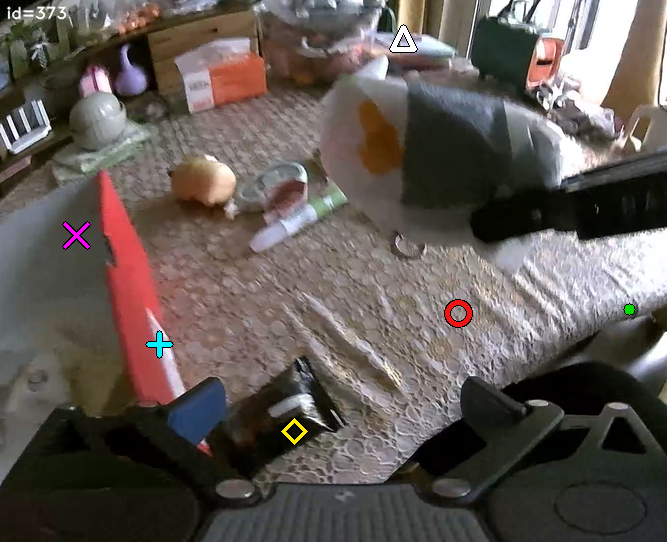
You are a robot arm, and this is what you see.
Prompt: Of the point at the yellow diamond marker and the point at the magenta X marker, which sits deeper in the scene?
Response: The point at the magenta X marker.

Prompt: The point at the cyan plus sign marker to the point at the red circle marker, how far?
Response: Approx. 0.228 m.

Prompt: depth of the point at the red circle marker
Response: Approx. 0.288 m.

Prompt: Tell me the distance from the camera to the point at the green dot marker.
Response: Approx. 0.298 m.

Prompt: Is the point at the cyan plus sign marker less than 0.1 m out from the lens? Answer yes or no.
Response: No.

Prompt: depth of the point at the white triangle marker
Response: Approx. 0.674 m.

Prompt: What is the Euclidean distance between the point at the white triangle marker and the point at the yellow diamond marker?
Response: Approx. 0.783 m.

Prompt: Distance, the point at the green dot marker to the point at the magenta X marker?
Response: Approx. 0.540 m.

